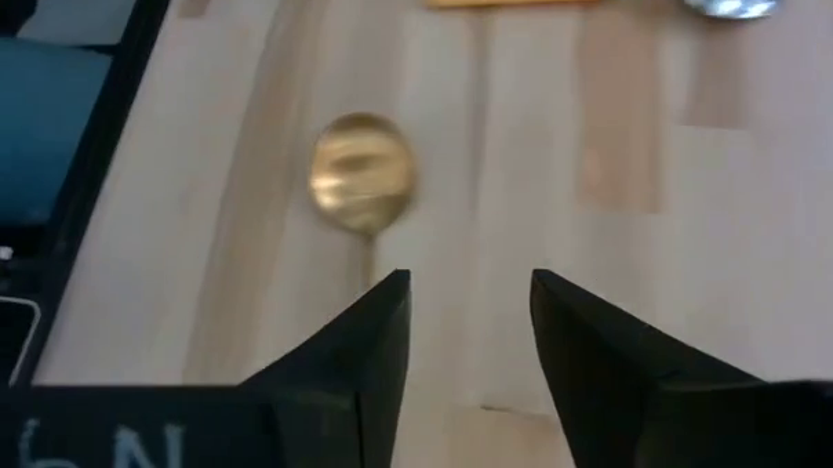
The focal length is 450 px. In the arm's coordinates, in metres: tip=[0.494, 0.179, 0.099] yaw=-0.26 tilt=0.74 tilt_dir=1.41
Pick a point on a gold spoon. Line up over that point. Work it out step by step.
Gold spoon: pixel (363, 173)
Spot straight below the gripper: (482, 335)
Error right in the picture ≈ -0.051 m
Error up in the picture ≈ 0.070 m
Picture right, in the arm's axes = (cos(yaw), sin(yaw)) = (cos(-0.26), sin(-0.26)) = (0.966, -0.257)
Picture up, in the arm's axes = (-sin(yaw), cos(yaw)) = (0.257, 0.966)
Move = error right × picture right + error up × picture up = -0.051 × (0.966, -0.257) + 0.070 × (0.257, 0.966) = (-0.031, 0.081) m
New position = tip + move = (0.494, 0.179) + (-0.031, 0.081) = (0.463, 0.260) m
Length of the move = √((-0.031)² + 0.081²) = 0.087 m
Already lined up (within 0.02 m)? 0.087 ≥ 0.02, so no
